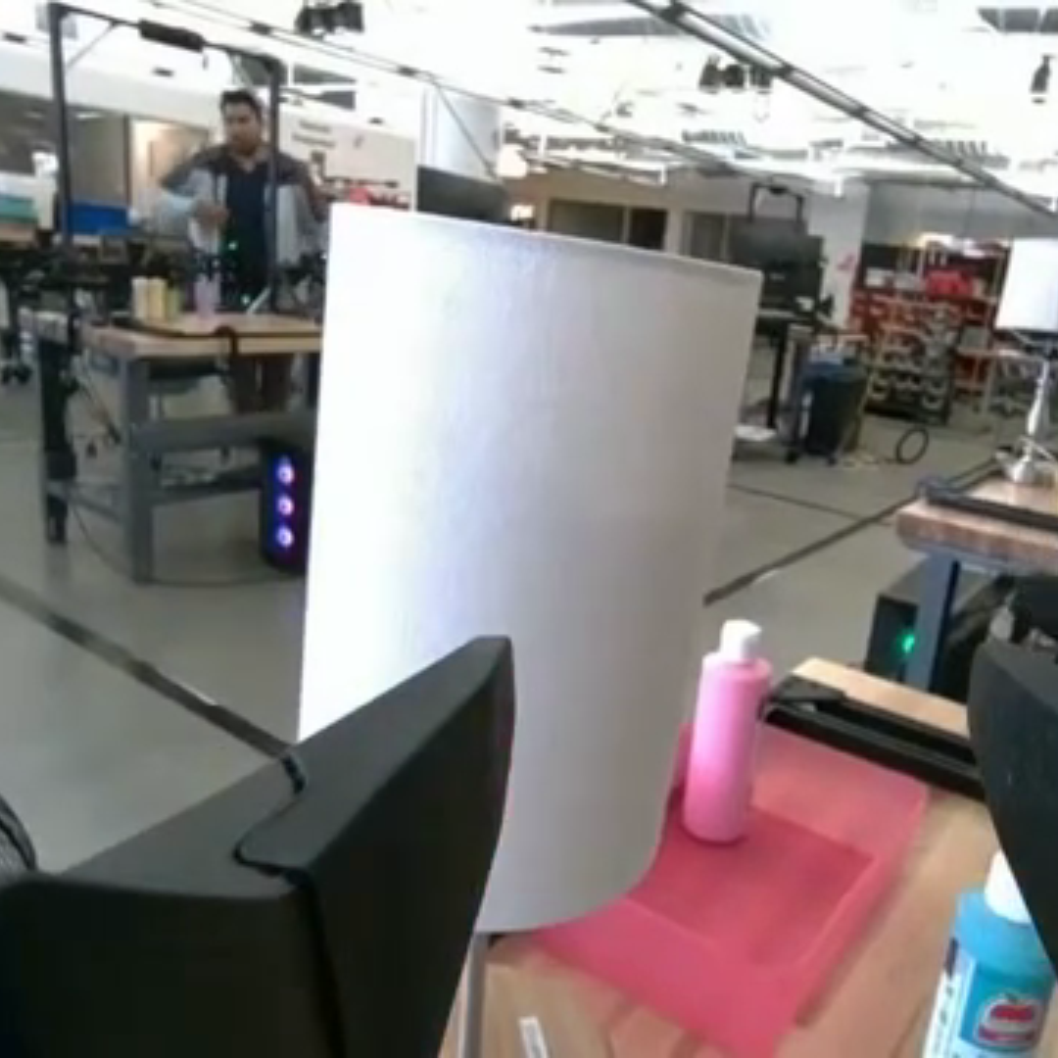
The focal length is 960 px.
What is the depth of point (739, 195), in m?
5.706
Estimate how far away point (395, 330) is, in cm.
29.7
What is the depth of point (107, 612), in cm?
318.2
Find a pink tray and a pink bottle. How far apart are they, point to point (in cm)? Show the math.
Pink tray: at (736, 912), depth ≈ 63.8 cm
Pink bottle: at (736, 674), depth ≈ 67.8 cm
Gap in the image plane ≈ 15.5 cm
Depth gap = 67.8 - 63.8 = 4.0 cm
Straight-line distance = √(gap in the image plane² + depth gap²) = √(15.5² + 4.0²) = 16.0 cm
